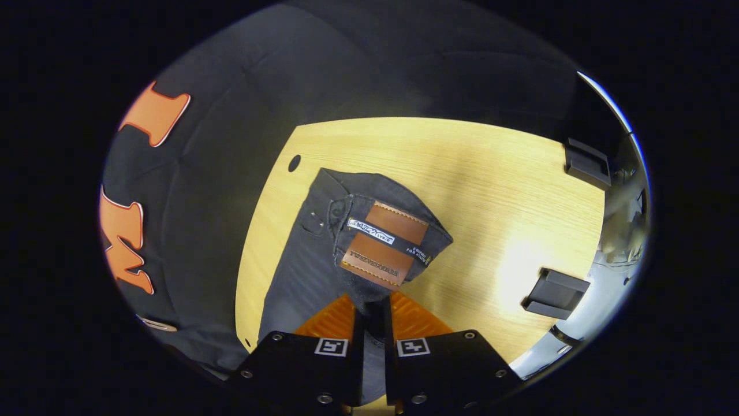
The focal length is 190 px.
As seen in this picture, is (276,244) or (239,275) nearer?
(276,244)

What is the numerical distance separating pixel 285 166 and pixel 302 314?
17.19 inches

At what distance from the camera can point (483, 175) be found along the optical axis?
0.210 m

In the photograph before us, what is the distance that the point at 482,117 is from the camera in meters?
0.541

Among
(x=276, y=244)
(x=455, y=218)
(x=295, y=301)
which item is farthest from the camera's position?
(x=276, y=244)

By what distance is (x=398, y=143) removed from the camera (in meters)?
0.297

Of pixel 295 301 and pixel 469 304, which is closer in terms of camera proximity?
pixel 469 304

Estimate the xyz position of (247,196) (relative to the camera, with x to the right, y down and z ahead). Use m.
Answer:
(-0.384, -0.055, 0.484)

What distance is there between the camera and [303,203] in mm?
362

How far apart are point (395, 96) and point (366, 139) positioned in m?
0.395

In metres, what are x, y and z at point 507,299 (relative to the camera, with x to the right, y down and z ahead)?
(0.159, 0.115, 0.151)

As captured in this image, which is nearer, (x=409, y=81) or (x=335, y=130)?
(x=335, y=130)

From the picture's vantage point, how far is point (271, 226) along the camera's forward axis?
1.419 ft

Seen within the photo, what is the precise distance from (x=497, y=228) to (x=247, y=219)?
2.102 ft

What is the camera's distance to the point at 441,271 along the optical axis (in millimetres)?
209

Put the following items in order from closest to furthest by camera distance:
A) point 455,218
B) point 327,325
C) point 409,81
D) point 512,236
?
point 327,325 < point 512,236 < point 455,218 < point 409,81

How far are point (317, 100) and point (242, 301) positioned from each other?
2.780 ft

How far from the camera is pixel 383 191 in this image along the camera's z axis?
0.874ft

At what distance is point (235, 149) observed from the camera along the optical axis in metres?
0.388

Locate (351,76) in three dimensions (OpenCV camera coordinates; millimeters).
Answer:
(-69, -533, 477)

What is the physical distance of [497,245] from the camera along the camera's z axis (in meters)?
0.180

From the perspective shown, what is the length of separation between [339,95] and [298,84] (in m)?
0.159

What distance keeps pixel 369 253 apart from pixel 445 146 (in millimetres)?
223
